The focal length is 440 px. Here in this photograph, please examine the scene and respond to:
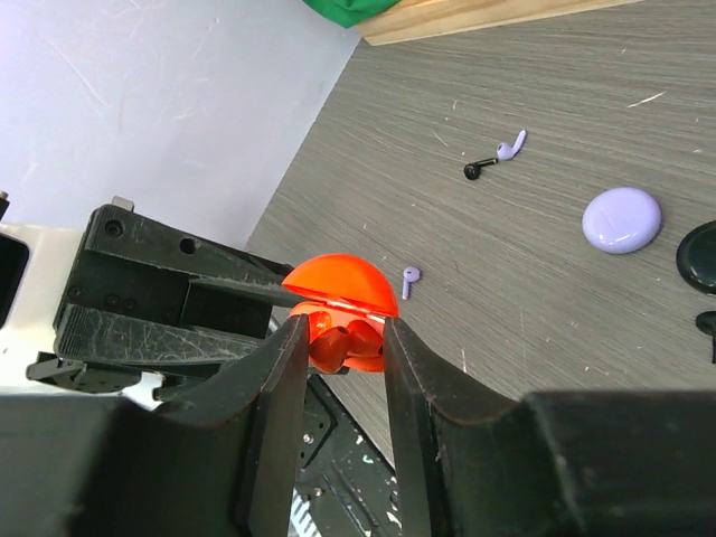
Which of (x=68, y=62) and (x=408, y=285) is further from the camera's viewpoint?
(x=68, y=62)

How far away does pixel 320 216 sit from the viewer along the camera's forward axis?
581 millimetres

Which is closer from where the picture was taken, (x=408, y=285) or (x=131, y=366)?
(x=131, y=366)

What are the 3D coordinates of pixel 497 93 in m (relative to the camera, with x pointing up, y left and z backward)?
(0.181, -0.146, -0.440)

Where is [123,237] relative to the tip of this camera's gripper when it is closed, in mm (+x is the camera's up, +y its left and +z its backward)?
(34, 98, -43)

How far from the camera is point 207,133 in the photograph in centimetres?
65.2

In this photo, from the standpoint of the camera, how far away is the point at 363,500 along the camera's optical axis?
1.341ft

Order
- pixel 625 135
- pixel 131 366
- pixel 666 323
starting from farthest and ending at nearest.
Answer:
pixel 625 135 > pixel 666 323 > pixel 131 366

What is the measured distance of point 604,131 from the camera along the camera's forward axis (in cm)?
35.4

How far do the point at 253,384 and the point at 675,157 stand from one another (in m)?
0.356

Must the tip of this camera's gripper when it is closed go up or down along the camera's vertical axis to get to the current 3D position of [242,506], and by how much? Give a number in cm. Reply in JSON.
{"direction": "down", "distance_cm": 1.7}

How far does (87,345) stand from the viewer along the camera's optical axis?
18.1 centimetres

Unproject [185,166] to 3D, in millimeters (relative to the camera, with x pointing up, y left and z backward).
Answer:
(161, 251, -658)

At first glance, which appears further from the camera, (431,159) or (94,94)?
(94,94)

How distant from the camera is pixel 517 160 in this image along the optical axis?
403mm

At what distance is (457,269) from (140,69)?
485 mm

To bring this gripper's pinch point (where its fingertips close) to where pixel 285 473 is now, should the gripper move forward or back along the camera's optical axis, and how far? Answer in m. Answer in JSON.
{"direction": "back", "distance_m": 0.050}

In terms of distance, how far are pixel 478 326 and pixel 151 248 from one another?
0.915ft

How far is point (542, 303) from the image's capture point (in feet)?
1.147

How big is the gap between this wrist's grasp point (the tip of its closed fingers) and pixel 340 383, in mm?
339

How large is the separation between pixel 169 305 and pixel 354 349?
10.6 cm

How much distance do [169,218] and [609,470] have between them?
0.728 m

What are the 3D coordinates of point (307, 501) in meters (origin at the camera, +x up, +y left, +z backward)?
(-0.236, 0.046, -0.452)

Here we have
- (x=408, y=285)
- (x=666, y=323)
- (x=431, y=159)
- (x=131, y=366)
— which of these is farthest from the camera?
(x=431, y=159)

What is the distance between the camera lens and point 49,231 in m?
0.200

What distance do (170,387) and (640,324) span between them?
1.285 feet

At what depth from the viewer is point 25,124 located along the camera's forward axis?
536 millimetres
